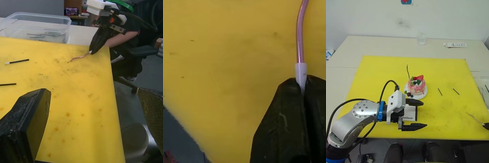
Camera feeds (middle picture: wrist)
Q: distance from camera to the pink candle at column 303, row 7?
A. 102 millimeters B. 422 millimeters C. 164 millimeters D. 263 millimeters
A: A.
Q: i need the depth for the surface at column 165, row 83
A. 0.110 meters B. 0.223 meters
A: A.
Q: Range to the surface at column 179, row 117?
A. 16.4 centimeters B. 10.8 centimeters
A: B.
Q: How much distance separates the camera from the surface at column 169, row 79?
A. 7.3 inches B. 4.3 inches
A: B.
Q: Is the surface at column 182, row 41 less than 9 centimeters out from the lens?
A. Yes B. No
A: B.
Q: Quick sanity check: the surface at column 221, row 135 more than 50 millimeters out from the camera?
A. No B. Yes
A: B.
